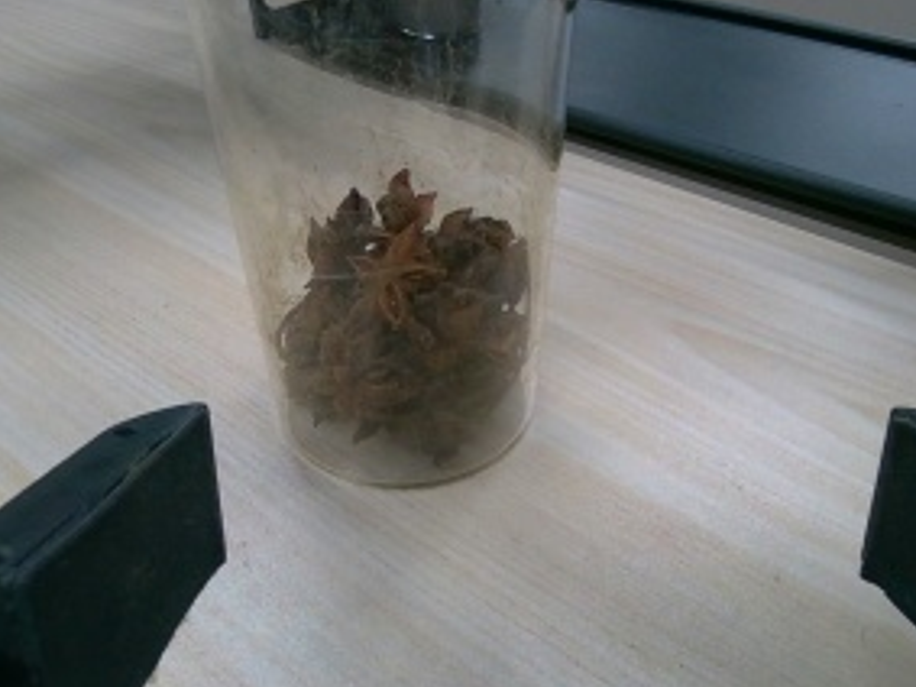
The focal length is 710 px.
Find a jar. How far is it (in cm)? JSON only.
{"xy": [386, 95], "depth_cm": 10.6}
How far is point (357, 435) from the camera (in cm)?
15.1
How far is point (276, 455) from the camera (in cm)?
16.7
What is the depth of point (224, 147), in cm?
12.1
